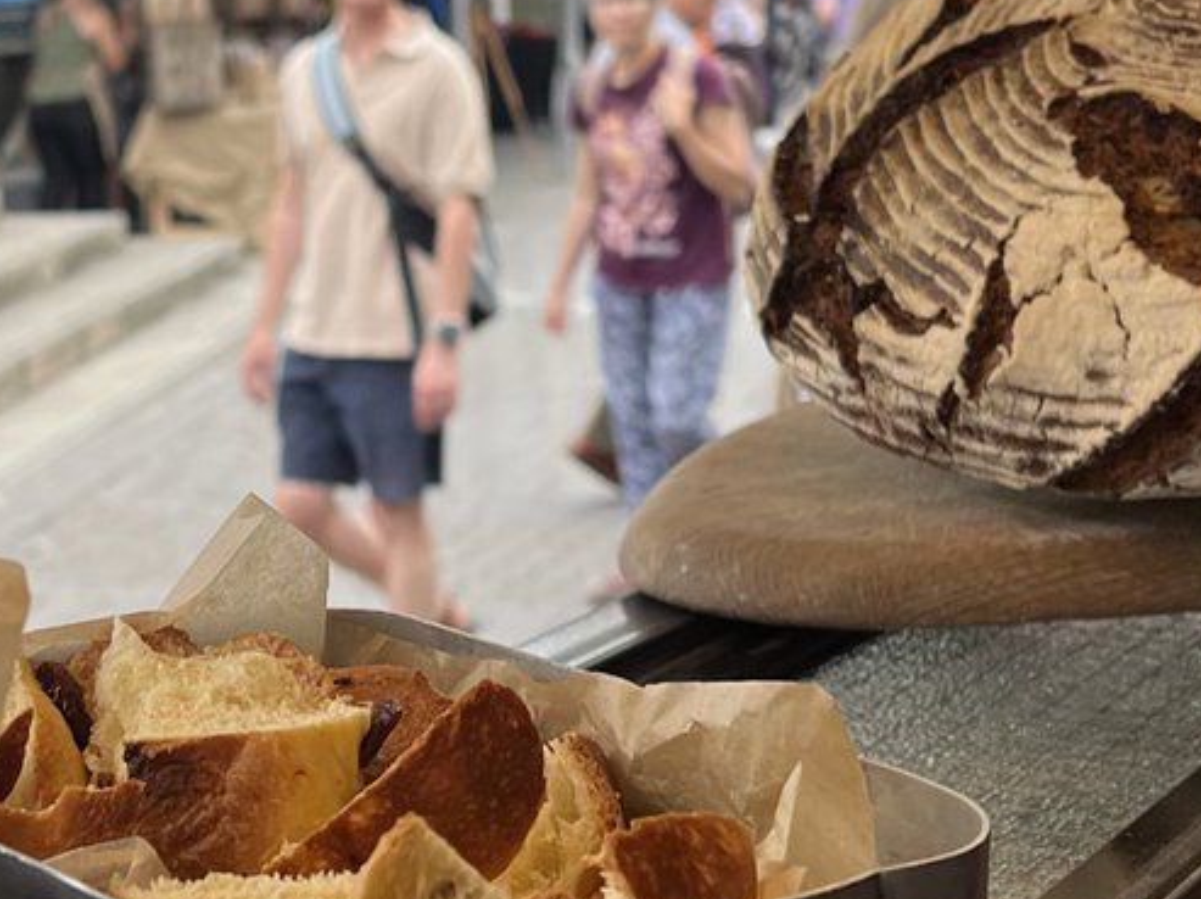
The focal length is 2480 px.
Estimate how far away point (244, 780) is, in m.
0.84
